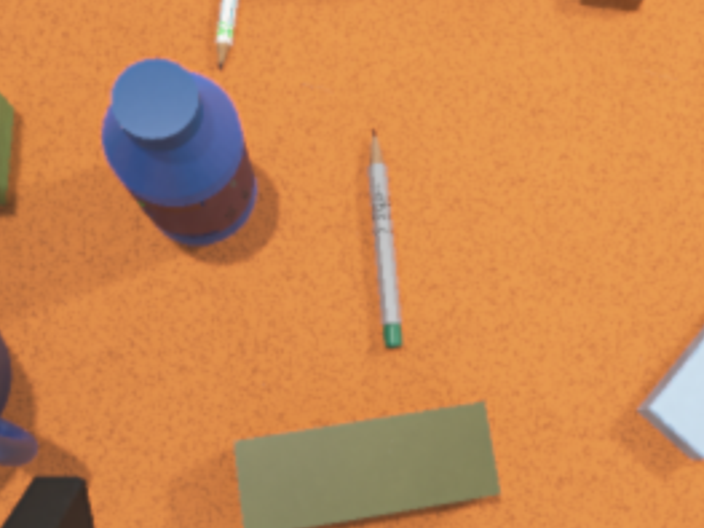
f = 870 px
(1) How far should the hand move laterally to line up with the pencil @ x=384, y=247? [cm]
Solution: 2 cm to the left
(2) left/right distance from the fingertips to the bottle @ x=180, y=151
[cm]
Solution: 9 cm to the left
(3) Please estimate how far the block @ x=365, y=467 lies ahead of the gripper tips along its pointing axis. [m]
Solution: 0.18 m
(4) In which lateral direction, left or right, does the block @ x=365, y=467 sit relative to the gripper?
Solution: Left
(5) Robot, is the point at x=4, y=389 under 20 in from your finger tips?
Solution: Yes
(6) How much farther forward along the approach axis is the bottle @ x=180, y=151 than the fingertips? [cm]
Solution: 18 cm
